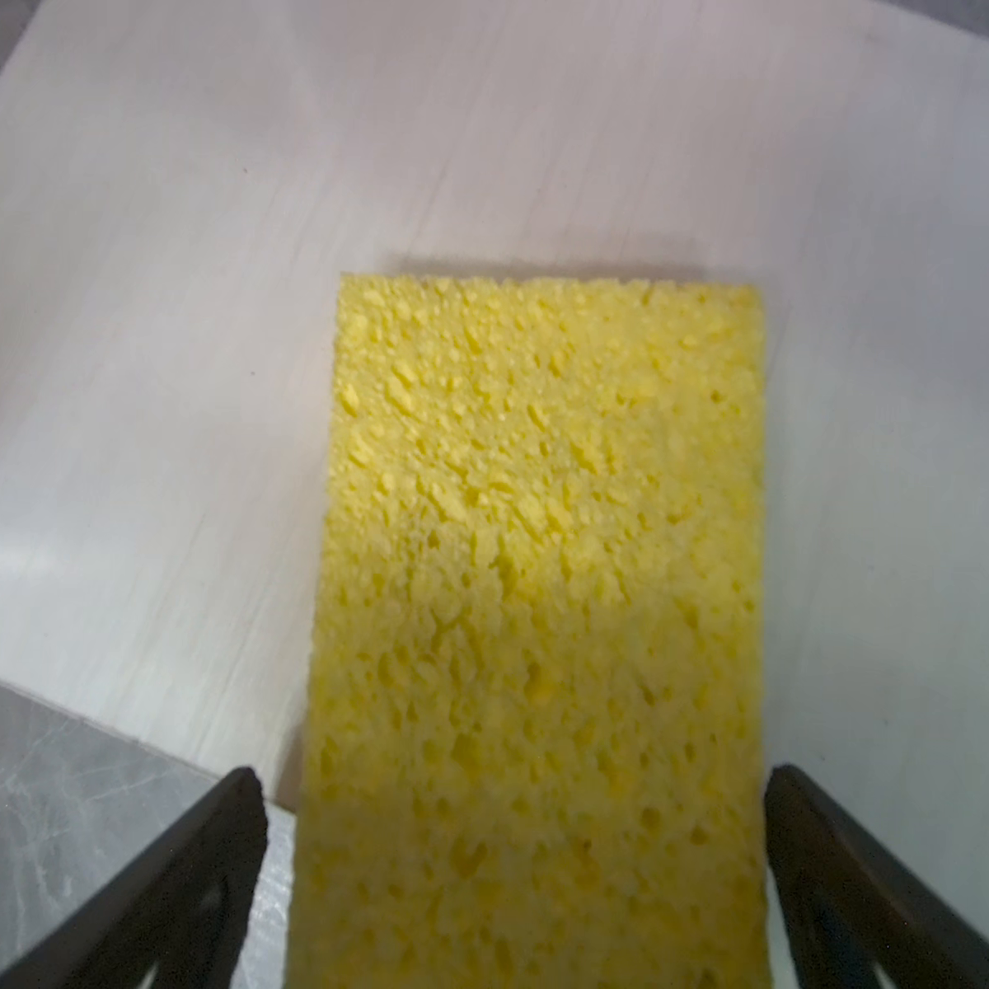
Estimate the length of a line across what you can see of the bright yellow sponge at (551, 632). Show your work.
True span ~ 7.2 cm
Edge pixels: (315, 632), (759, 632)
Span in pixels = 759 - 315 = 444 px
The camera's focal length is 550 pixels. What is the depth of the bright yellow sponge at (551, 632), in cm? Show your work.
Distance from the camera = focal length * true span / span in pixels = 550 * 7.2 / 444 = 8.9 cm
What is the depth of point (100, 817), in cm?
16.5
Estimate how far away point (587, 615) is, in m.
0.090
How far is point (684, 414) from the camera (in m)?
0.098
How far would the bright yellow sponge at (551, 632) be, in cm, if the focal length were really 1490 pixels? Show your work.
Distance from the camera = focal length * true span / span in pixels = 1490 * 7.2 / 444 = 24.2 cm
